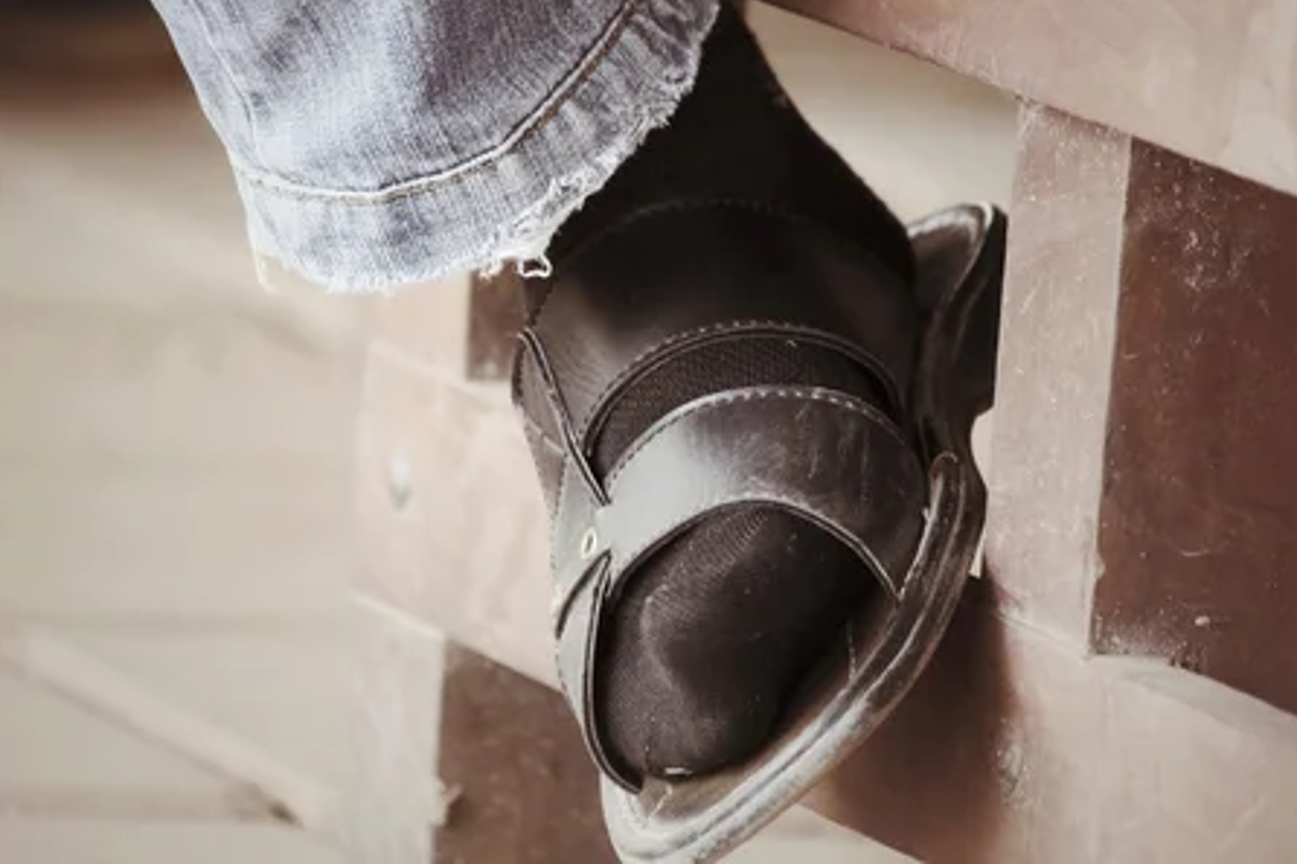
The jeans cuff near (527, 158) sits 105.4 centimetres from the camera.
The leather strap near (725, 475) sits 108.8 centimetres from the camera.
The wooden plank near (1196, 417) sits 105.9 centimetres from the camera.
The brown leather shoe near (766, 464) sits 108.5 centimetres from the camera.
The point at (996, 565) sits 110.4 centimetres from the camera.
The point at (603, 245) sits 115.5 centimetres from the camera.
